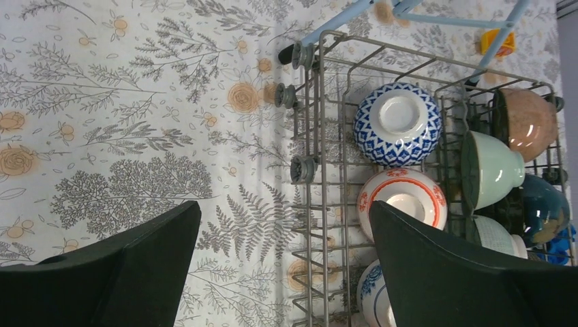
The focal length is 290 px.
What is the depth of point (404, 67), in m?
0.484
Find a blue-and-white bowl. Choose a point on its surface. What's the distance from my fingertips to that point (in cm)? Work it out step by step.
Where the fingertips would meet: pixel (286, 203), depth ≈ 14.9 cm
Blue-and-white bowl: pixel (398, 120), depth ≈ 35.3 cm
Ahead = object depth - fingertip depth = 35.3 - 14.9 = 20.4 cm
Right of the fingertips ≈ 13.3 cm
Down from the fingertips ≈ -7.4 cm
Distance = sqrt(ahead^2 + right^2 + down^2) = sqrt(20.4^2 + 13.3^2 + (-7.4)^2) = 25.5 cm
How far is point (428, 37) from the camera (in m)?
0.512
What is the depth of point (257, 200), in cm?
36.6
